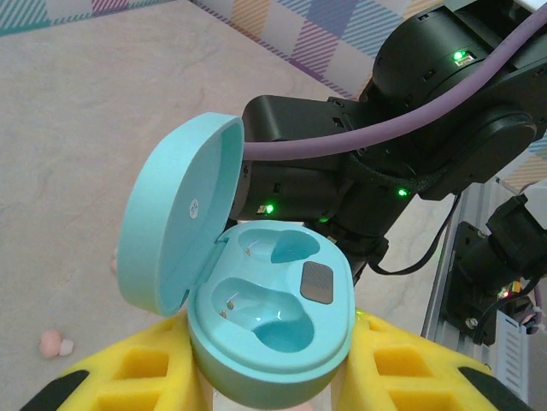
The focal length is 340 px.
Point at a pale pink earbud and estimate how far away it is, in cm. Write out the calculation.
Pixel: (51, 344)
Opposite edges: (56, 330), (56, 356)
Size in the image = 356 - 330 = 26 px
True size: about 2.0 cm
Distance = focal length * true size / size in the image = 340 * 2.0 / 26 = 26.2 cm
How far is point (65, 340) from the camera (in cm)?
27.3
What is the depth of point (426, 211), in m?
0.543
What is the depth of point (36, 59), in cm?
48.0
